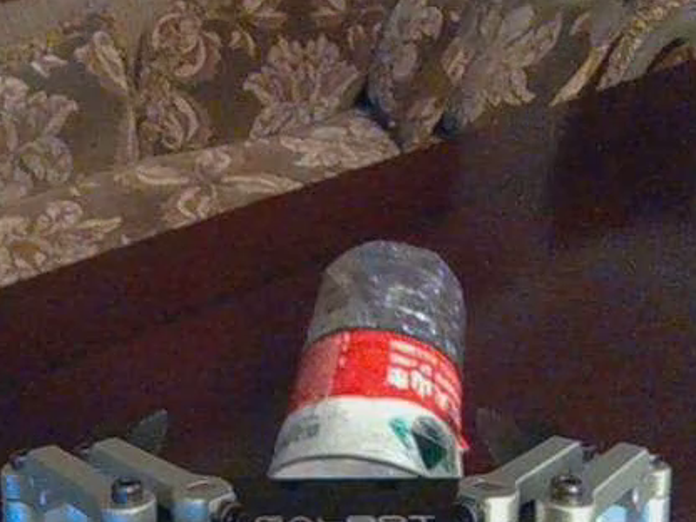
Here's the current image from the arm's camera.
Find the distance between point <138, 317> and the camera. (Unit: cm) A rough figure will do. 33
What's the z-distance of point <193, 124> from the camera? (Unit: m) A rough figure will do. 1.33
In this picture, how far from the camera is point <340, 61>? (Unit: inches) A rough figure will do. 59
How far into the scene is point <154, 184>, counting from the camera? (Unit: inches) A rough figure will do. 49
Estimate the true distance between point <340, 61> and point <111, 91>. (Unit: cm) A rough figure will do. 52
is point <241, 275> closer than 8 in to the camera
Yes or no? No.
